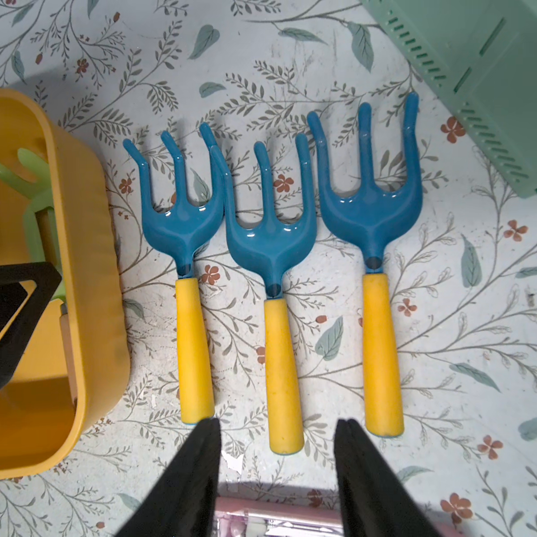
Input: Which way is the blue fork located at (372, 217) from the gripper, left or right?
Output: right
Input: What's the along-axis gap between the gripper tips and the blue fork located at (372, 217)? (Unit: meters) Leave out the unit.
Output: 0.145
